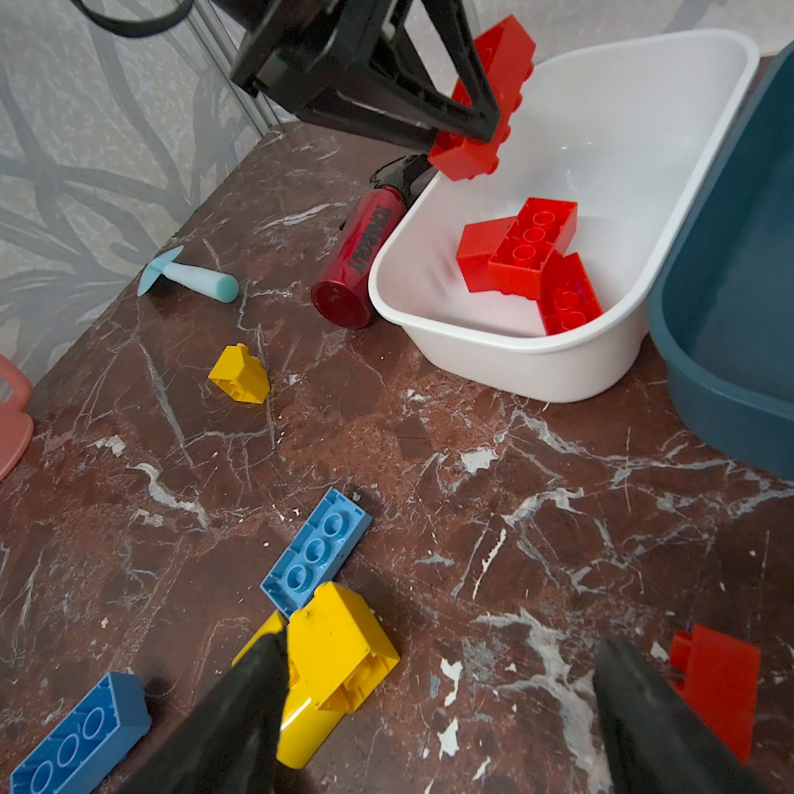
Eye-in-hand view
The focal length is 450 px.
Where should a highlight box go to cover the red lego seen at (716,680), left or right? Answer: right
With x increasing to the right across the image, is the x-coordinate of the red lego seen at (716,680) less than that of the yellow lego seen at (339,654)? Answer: no
